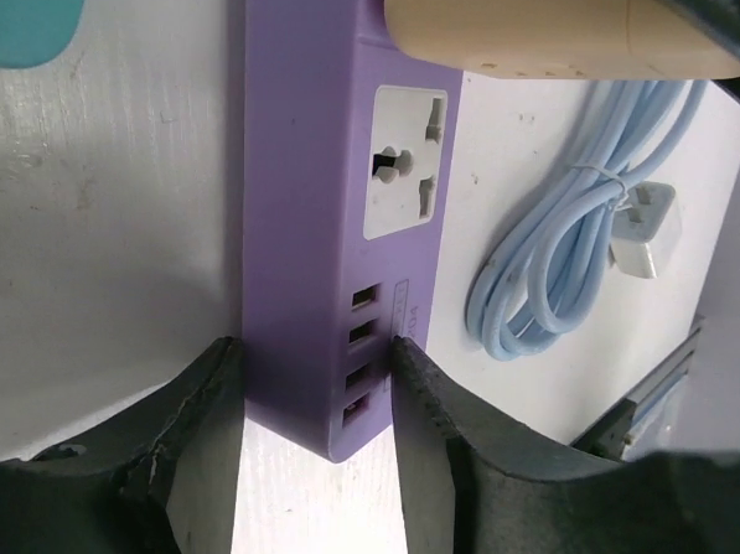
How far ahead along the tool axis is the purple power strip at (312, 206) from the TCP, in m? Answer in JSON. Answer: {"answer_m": 0.010}
